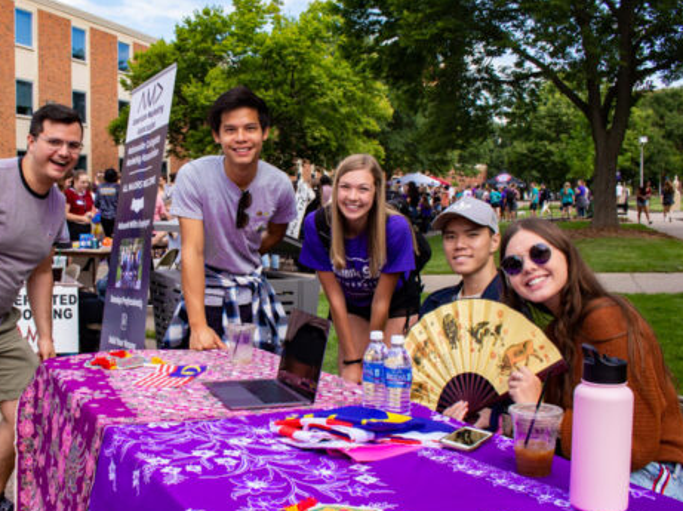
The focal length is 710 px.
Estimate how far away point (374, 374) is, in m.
2.174
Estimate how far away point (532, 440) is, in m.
1.597
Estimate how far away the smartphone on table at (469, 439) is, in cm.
183.0
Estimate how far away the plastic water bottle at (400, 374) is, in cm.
208.6
